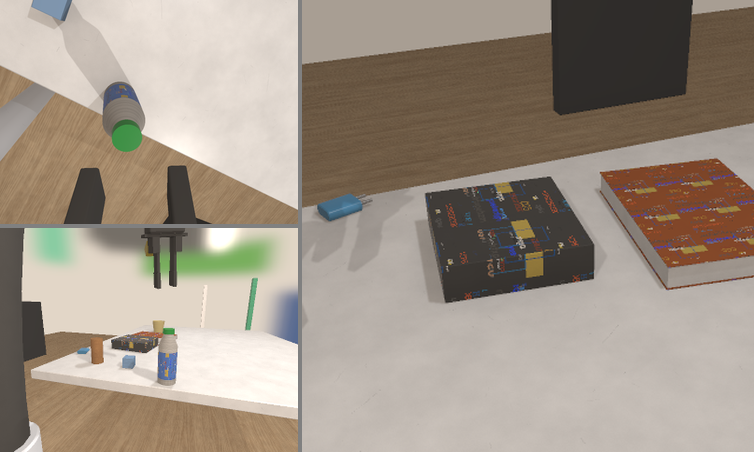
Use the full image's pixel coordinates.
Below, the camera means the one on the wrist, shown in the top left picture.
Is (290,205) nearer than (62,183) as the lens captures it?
Yes

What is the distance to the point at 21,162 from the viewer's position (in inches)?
49.87

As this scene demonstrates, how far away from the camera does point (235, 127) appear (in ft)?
1.356

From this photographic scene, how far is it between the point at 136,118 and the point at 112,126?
0.088ft

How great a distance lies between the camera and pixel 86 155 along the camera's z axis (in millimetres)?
1318

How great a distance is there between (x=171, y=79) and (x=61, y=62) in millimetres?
166

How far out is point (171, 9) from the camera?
326 millimetres

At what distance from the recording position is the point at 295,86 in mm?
405

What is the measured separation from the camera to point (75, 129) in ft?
4.108

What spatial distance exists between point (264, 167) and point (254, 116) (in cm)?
12.0

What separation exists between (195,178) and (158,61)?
1305 millimetres

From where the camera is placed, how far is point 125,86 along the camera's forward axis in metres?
0.322

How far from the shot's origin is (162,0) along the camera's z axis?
31.9 centimetres

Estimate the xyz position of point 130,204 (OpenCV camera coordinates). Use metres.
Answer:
(-0.124, 0.608, 1.493)

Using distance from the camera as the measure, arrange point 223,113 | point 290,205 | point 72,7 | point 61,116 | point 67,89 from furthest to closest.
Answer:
point 61,116
point 290,205
point 223,113
point 67,89
point 72,7

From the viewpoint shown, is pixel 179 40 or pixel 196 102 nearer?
pixel 179 40

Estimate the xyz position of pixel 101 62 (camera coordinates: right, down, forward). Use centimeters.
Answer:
(-7.0, -7.3, 33.4)
